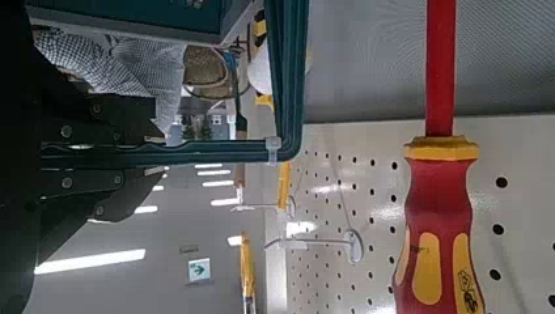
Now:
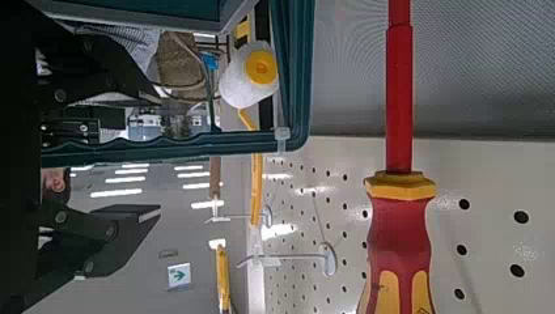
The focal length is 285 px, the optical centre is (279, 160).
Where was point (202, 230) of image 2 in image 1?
[222, 226]
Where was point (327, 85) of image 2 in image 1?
[354, 73]
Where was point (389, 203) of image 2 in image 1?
[429, 164]
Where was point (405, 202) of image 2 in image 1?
[446, 162]
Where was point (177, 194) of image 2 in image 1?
[198, 190]
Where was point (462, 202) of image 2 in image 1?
[499, 180]
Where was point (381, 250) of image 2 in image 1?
[421, 212]
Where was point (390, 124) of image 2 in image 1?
[431, 87]
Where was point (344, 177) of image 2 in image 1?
[372, 162]
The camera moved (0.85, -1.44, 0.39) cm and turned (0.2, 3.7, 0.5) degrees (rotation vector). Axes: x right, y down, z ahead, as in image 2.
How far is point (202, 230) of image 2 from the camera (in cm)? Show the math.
Same point in image 1: (222, 226)
Lens distortion: small
Without the rotation = (222, 226) rotated by (-0.2, -3.7, -0.5) degrees = (203, 229)
Parallax in x = 203 - 202 = 1 px, too small to triangulate
Depth by eye: about 332.0 cm
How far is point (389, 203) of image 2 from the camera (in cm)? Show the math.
Same point in image 1: (429, 164)
Lens distortion: small
Without the rotation = (429, 164) rotated by (-0.2, -3.7, -0.5) degrees = (406, 164)
Parallax in y = 164 - 203 = -39 px
Pixels from centre = 164 - 160 = 4 px
Depth = (focal length * move down - pixels from centre * move ahead) / parallax = (285 * (-1.44) - 4 * 0.39) / (-39) = (-410.4 - 1.56) / (-39) = -411.96 / (-39) = 10.6 cm
